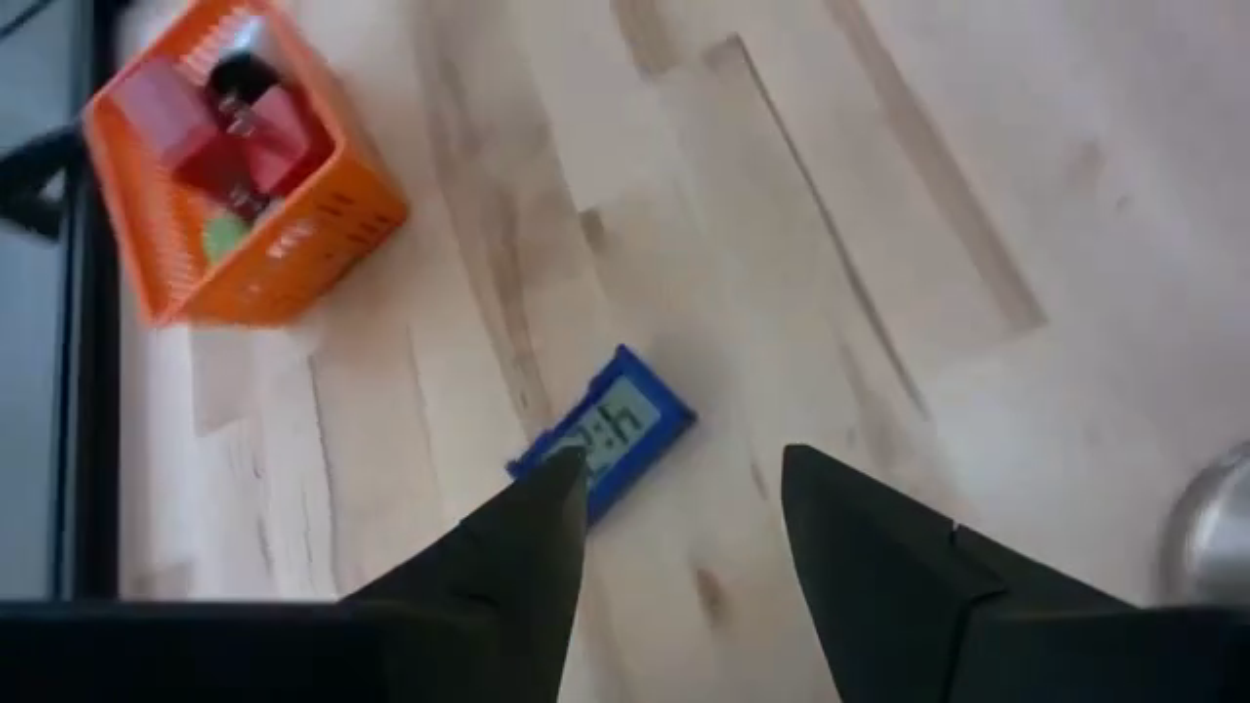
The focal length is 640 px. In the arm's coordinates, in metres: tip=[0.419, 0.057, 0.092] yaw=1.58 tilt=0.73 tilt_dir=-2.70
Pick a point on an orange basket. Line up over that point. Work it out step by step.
Orange basket: pixel (293, 254)
Going straight down, the gripper lands at: (779, 506)
Offset right in the image ≈ -0.186 m
Offset up in the image ≈ 0.104 m
Image right, in the arm's axes = (cos(yaw), sin(yaw)) = (cos(1.58), sin(1.58)) = (-0.009, 1.000)
Image up, in the arm's axes = (-sin(yaw), cos(yaw)) = (-1.000, -0.009)
Move = offset right · image right + offset up · image up = -0.186 · (-0.009, 1.000) + 0.104 · (-1.000, -0.009) = (-0.102, -0.187) m
New position = tip + move = (0.419, 0.057) + (-0.102, -0.187) = (0.317, -0.130) m
Distance to move = √((-0.102)² + (-0.187)²) = 0.213 m
Already lined up (within 0.02 m)? 0.213 ≥ 0.02, so no
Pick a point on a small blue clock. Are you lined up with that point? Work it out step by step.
Small blue clock: pixel (608, 434)
Going straight down, the gripper lands at: (779, 506)
Offset right in the image ≈ -0.054 m
Offset up in the image ≈ 0.024 m
Image right, in the arm's axes = (cos(yaw), sin(yaw)) = (cos(1.58), sin(1.58)) = (-0.009, 1.000)
Image up, in the arm's axes = (-sin(yaw), cos(yaw)) = (-1.000, -0.009)
Move = offset right · image right + offset up · image up = -0.054 · (-0.009, 1.000) + 0.024 · (-1.000, -0.009) = (-0.024, -0.054) m
New position = tip + move = (0.419, 0.057) + (-0.024, -0.054) = (0.395, 0.003) m
Distance to move = √((-0.024)² + (-0.054)²) = 0.059 m
Lined up (within 0.02 m)? 0.059 ≥ 0.02, so no
